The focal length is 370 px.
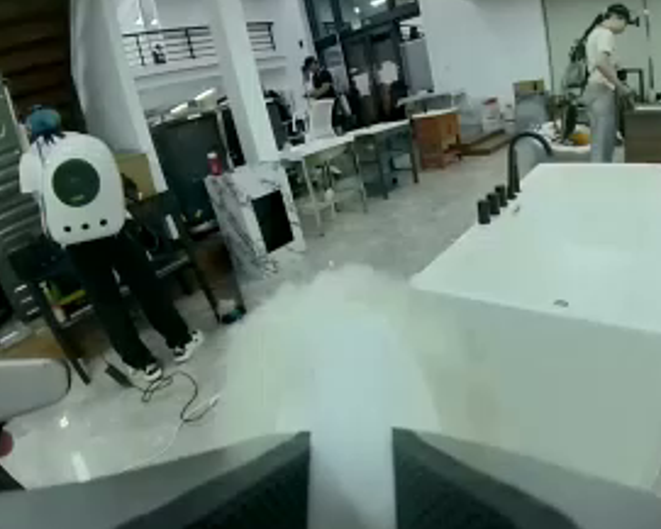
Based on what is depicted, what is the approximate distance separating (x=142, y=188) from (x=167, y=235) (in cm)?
50.3

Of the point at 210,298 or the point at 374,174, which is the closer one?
the point at 210,298

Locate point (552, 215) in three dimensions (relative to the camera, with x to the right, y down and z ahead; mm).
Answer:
(1194, -261, 1788)

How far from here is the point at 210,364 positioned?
1.902m

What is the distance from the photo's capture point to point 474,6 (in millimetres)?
5201

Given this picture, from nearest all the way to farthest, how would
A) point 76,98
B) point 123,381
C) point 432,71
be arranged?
point 123,381
point 76,98
point 432,71

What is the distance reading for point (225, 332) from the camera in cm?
217.3

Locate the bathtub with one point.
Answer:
[586, 293]

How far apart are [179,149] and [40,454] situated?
7.892ft

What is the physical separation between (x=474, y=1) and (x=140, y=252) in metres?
6.499

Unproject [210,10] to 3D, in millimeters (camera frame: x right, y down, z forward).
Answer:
(-1035, -2138, 2698)

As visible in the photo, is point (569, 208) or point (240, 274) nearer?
point (569, 208)

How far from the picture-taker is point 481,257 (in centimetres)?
116.9

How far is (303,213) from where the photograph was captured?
3857 mm

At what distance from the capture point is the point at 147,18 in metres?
7.264

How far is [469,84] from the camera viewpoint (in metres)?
5.902

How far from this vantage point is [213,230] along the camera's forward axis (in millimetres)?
3181

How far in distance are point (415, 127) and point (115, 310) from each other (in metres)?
4.378
